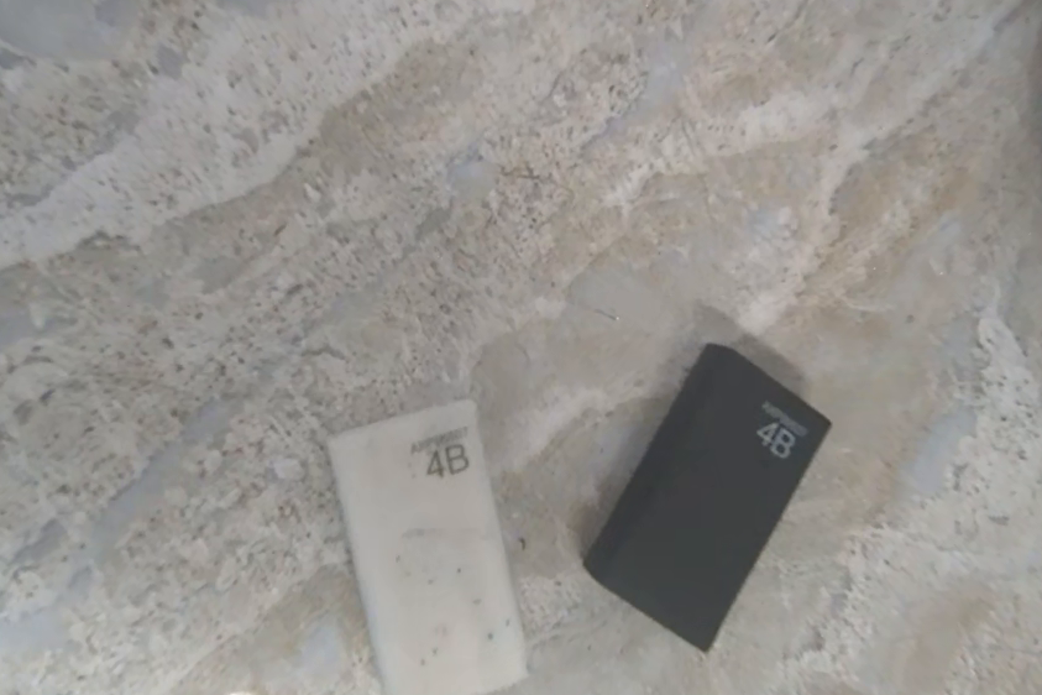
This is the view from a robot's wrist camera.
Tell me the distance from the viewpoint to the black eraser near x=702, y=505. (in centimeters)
14.3
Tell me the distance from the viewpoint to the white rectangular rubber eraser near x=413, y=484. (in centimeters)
13.3
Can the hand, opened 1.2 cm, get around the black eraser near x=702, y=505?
No
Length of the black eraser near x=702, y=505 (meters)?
0.043
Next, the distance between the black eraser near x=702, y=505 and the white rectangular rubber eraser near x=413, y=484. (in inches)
2.0
